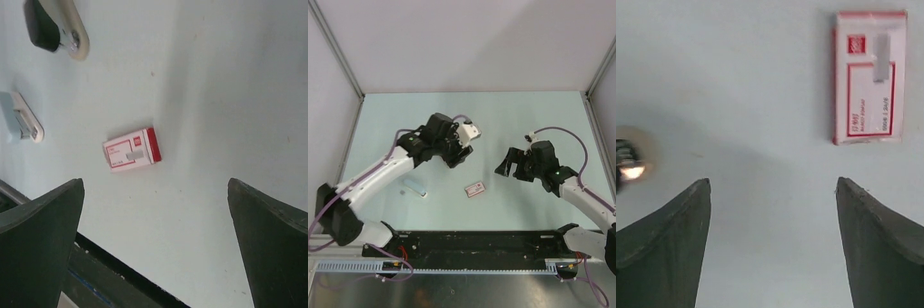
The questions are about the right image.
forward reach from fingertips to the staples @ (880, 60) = 3.1 inches
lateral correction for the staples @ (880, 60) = 2.3 inches to the right
